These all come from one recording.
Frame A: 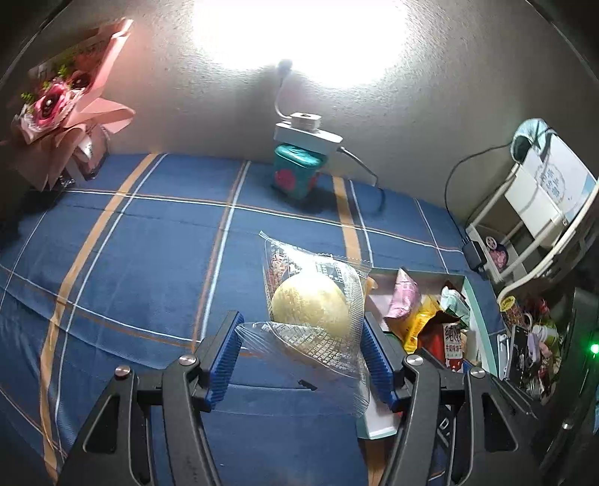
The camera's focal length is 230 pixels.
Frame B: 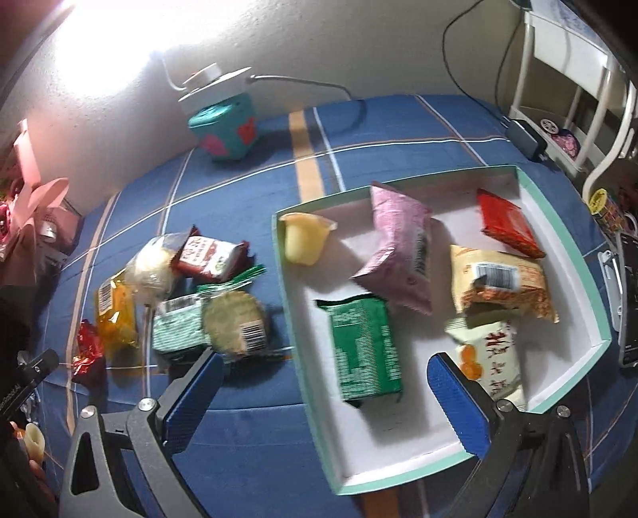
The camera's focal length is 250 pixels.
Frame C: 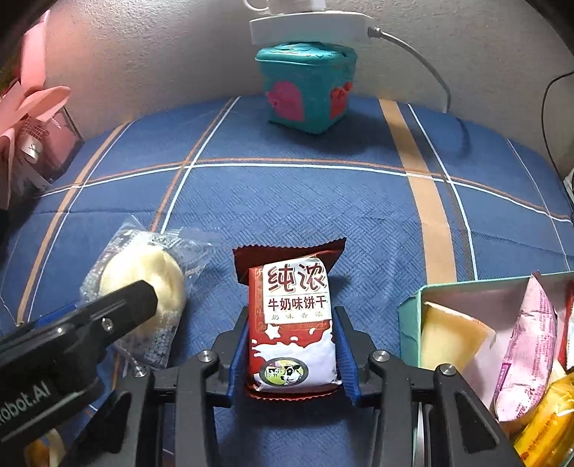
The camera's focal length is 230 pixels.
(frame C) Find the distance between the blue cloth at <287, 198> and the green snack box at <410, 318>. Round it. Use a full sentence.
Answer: Between the blue cloth at <287, 198> and the green snack box at <410, 318>, the distance is 11 cm.
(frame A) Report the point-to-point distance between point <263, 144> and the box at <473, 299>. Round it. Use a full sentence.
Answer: Point <263, 144> and the box at <473, 299> are 53 cm apart.
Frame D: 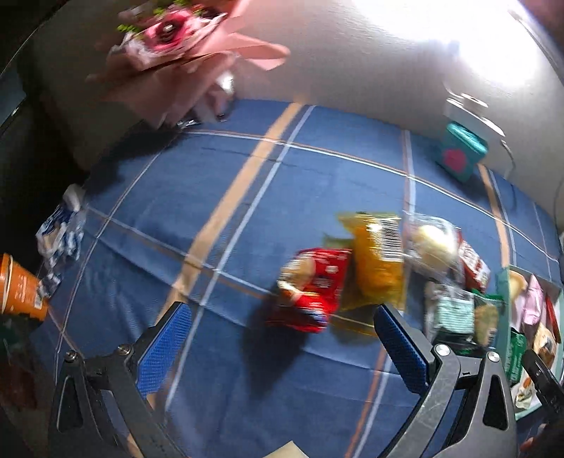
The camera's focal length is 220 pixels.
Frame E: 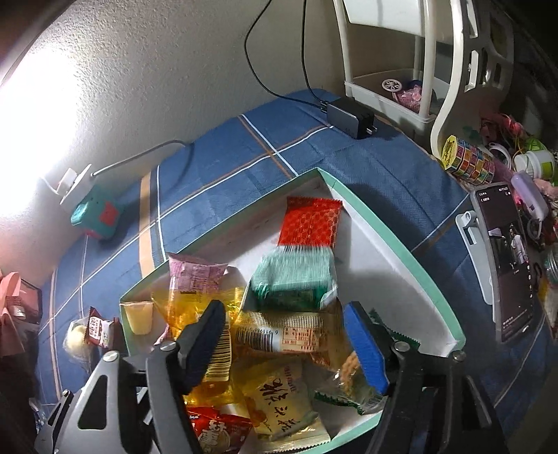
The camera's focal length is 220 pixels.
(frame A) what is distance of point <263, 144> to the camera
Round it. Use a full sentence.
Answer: Point <263, 144> is at a depth of 44 cm.
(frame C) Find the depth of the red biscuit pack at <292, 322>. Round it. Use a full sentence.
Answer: From where the picture was taken, the red biscuit pack at <292, 322> is about 10 cm away.
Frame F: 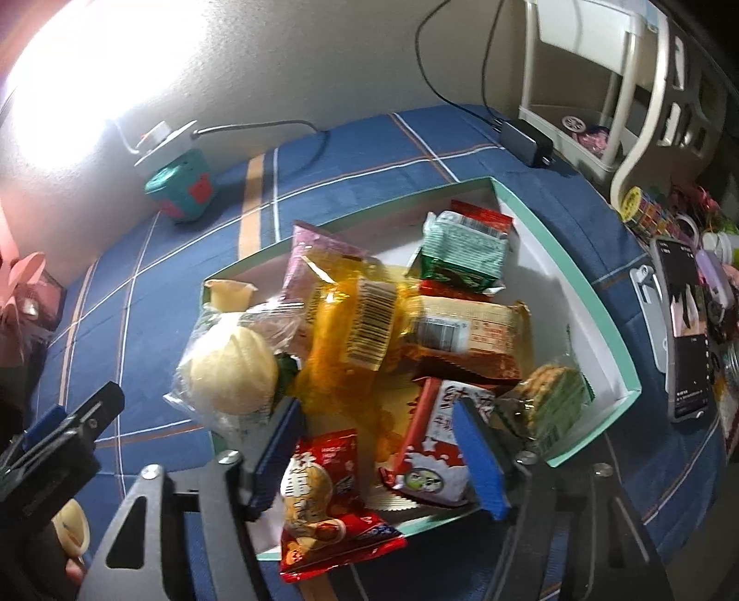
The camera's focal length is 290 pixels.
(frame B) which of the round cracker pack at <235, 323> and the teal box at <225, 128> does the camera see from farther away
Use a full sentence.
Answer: Comparing the round cracker pack at <235, 323> with the teal box at <225, 128>, the object at greater depth is the teal box.
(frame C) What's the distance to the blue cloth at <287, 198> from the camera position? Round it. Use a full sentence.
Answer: The blue cloth at <287, 198> has a depth from the camera of 17 cm.
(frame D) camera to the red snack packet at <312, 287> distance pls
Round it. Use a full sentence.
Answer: The red snack packet at <312, 287> lies at roughly 18 cm from the camera.
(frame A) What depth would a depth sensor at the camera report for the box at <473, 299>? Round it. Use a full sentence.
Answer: From where the picture was taken, the box at <473, 299> is about 35 cm away.
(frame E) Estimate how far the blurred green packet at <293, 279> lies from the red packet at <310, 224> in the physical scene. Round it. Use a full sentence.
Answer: The red packet at <310, 224> and the blurred green packet at <293, 279> are 8 cm apart.
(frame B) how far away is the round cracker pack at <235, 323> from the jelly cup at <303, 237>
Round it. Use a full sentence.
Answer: The real-world distance between the jelly cup at <303, 237> and the round cracker pack at <235, 323> is approximately 9 cm.
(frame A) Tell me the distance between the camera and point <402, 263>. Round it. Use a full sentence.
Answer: The distance between the lens and point <402, 263> is 39 cm.
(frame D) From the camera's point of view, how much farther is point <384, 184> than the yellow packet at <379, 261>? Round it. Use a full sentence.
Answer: The depth gap between the yellow packet at <379, 261> and the farther point <384, 184> is 9 cm.
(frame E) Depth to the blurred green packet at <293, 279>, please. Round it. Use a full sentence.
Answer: Along the camera's viewing axis, the blurred green packet at <293, 279> is 16 cm out.
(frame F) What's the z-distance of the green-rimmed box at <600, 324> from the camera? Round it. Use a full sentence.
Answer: Measured from the camera, the green-rimmed box at <600, 324> is 16 cm away.
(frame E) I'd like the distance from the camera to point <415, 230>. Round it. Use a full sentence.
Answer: The distance between the camera and point <415, 230> comes out to 20 cm.
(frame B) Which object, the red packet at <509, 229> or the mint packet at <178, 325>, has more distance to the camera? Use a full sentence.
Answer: As for the red packet at <509, 229> and the mint packet at <178, 325>, the farther away is the mint packet.
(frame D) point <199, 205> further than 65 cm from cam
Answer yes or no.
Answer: no
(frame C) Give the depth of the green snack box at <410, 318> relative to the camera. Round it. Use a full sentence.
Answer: The distance between the camera and the green snack box at <410, 318> comes out to 9 cm.
